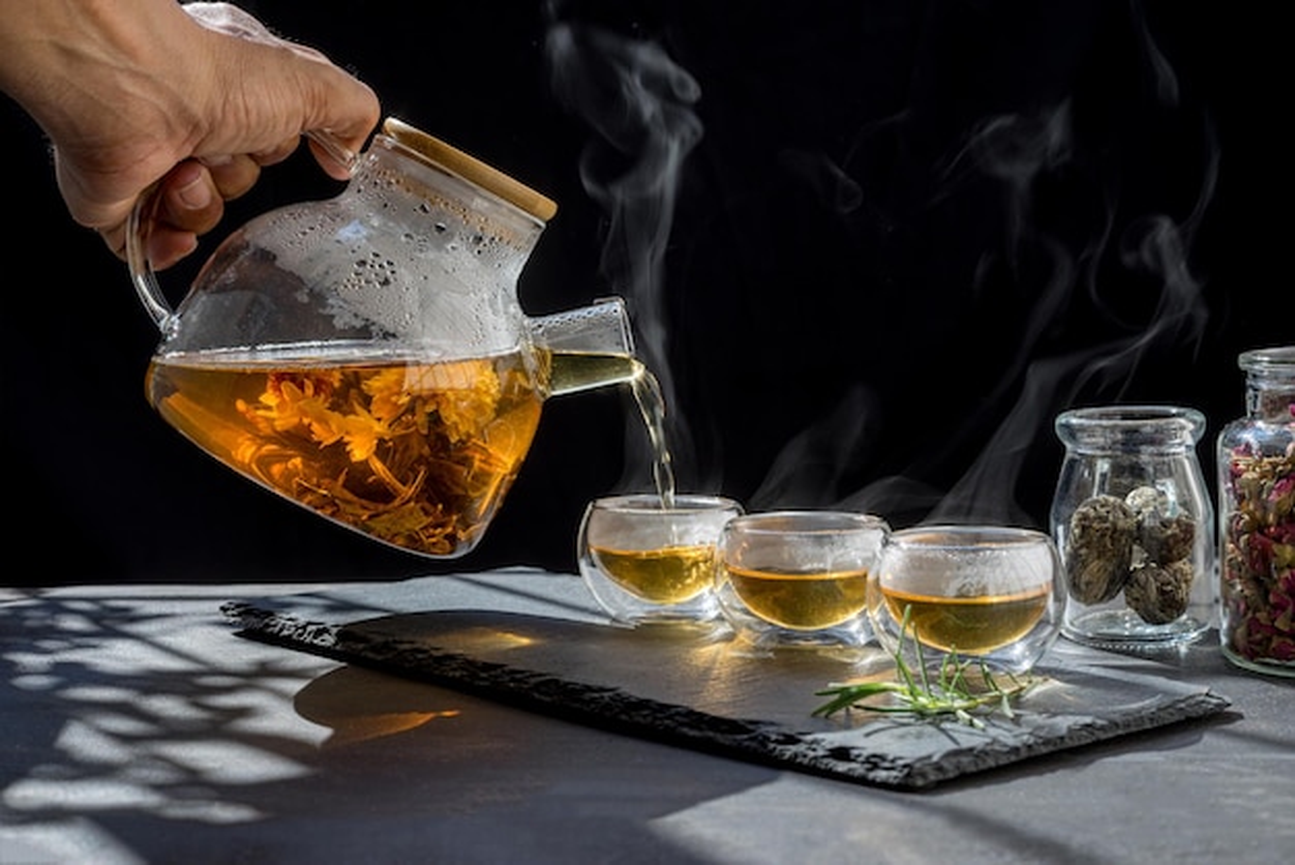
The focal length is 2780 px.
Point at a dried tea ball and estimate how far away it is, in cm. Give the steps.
Pixel: (1099, 549)
Edge pixels: (1089, 603), (1109, 495)
Apparent size = √((1109 − 1089)² + (603 − 495)²) = 110 px
True size ≈ 4.0 cm
Depth = focal length × true size / apparent size = 2780 × 4.0 / 110 = 101.1 cm
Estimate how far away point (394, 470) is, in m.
0.976
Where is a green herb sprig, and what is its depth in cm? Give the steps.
Pixel: (929, 690)
Edge pixels: (816, 692), (1037, 681)
Apparent size = √((1037 − 816)² + (692 − 681)²) = 221 px
True size ≈ 7.2 cm
Depth = focal length × true size / apparent size = 2780 × 7.2 / 221 = 90.6 cm
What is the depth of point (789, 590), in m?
1.002
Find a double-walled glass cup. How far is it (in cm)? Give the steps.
Pixel: (969, 594)
Edge pixels: (869, 592), (1064, 597)
Apparent size = √((1064 − 869)² + (597 − 592)²) = 195 px
True size ≈ 6.6 cm
Depth = focal length × true size / apparent size = 2780 × 6.6 / 195 = 94.1 cm
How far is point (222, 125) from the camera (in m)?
0.999
